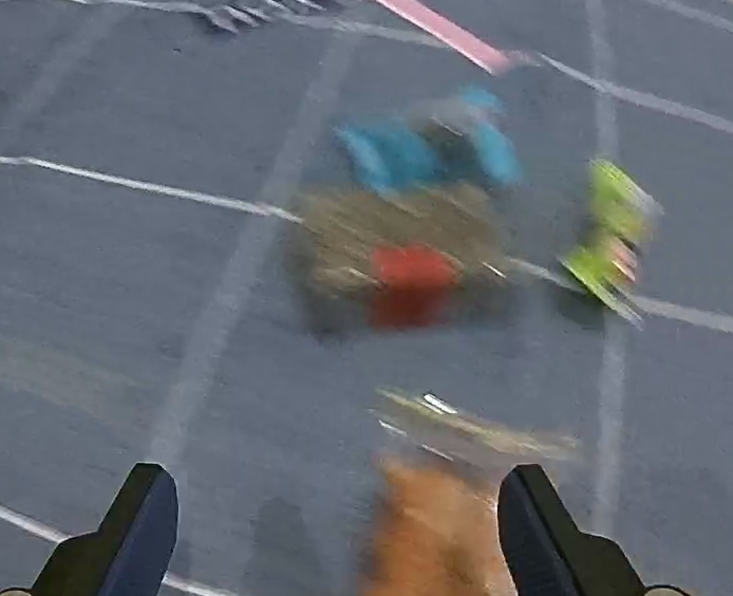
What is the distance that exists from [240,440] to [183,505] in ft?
0.08

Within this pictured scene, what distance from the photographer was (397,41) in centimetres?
28.9

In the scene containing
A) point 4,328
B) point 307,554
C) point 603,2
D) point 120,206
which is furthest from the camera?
point 603,2

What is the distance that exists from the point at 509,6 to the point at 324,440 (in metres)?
0.26

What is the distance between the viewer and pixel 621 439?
18.2 centimetres

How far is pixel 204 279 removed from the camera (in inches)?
8.02

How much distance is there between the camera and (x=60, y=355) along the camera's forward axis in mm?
183

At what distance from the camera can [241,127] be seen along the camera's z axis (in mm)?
247

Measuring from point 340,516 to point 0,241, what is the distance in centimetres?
15.2

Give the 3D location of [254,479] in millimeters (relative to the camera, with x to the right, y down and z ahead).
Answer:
(-30, 48, 167)

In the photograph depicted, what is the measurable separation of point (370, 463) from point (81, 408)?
3.32 inches

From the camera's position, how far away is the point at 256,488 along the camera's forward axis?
166 mm

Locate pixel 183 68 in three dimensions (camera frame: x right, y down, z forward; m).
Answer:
(-0.080, -0.102, 0.268)

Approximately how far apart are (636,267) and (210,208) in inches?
6.02

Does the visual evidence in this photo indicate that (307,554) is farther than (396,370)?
No

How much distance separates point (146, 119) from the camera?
247 mm

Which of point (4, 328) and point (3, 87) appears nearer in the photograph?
point (4, 328)

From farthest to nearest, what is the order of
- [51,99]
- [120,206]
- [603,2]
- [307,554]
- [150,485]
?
[603,2]
[51,99]
[120,206]
[307,554]
[150,485]

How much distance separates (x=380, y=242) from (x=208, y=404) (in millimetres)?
67

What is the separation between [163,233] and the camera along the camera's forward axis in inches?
8.39

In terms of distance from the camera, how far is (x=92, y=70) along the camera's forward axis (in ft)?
0.87

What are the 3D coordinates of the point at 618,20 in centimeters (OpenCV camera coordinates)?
(14.3, -15.6, 32.5)

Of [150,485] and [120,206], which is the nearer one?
[150,485]
